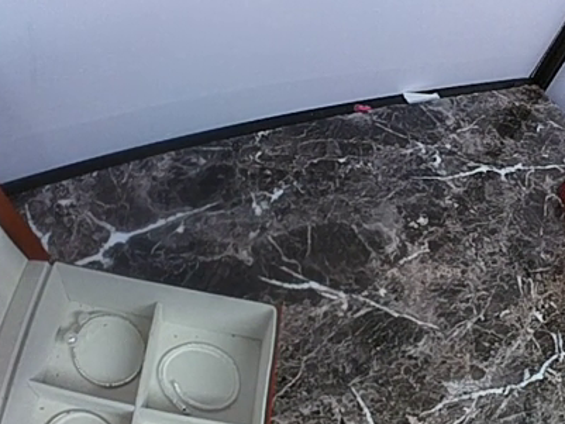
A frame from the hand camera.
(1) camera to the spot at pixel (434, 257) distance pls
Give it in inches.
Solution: 18.7 in
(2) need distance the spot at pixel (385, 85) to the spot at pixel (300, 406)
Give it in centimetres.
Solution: 44.8 cm
